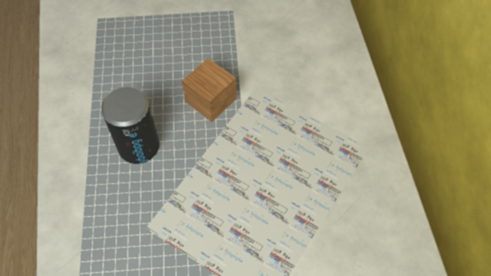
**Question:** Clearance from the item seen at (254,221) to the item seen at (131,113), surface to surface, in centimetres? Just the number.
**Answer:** 6.0

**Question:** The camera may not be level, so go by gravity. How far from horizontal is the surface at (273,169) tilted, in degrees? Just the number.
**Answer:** 0

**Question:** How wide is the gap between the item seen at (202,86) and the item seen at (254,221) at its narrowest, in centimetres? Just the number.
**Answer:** 1.5

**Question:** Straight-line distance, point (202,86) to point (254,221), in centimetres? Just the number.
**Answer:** 22.1

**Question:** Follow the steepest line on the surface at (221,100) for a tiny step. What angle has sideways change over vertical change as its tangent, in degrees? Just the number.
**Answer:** 0

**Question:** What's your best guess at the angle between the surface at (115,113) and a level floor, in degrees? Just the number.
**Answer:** 0

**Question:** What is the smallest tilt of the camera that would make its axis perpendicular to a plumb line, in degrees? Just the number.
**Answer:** 60

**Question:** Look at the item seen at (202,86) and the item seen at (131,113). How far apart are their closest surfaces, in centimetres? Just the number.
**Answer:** 7.5

